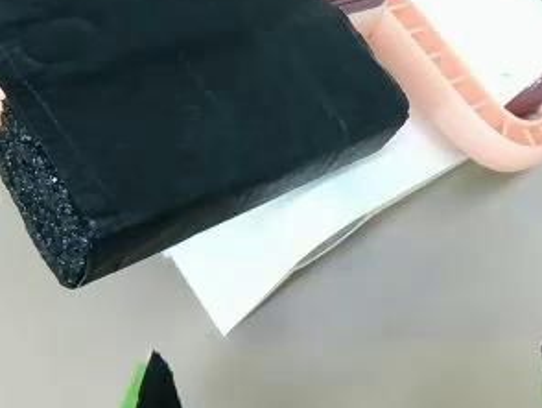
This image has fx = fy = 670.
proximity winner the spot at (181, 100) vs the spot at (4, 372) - the spot at (181, 100)
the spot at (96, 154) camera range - 0.110 m
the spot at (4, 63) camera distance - 0.111 m
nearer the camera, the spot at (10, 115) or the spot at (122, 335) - the spot at (10, 115)
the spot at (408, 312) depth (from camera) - 0.236 m
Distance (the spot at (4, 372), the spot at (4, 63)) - 0.200 m
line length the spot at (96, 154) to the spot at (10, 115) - 0.017 m
